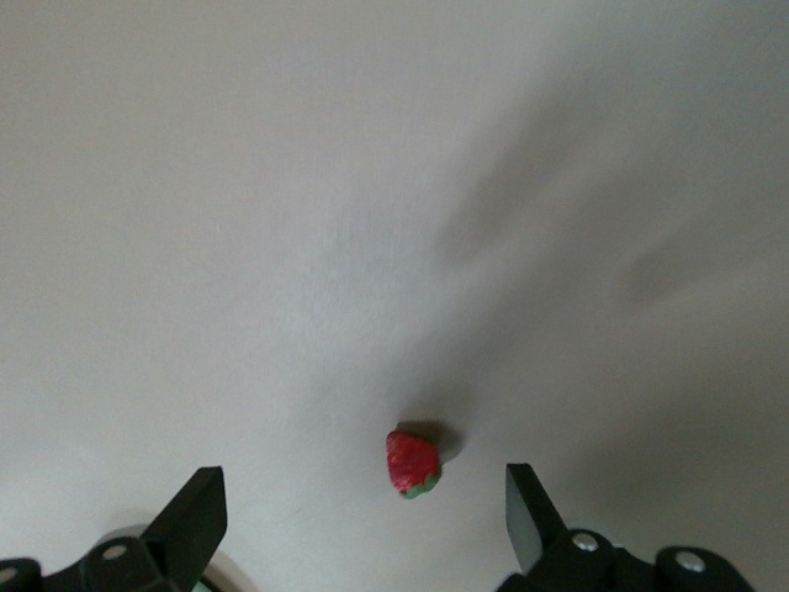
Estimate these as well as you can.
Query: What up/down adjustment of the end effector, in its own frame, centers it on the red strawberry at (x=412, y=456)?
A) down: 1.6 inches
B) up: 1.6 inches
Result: A
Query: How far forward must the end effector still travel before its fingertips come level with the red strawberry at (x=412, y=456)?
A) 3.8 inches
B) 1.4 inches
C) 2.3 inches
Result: A
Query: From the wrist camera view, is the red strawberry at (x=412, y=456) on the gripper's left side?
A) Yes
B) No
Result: B
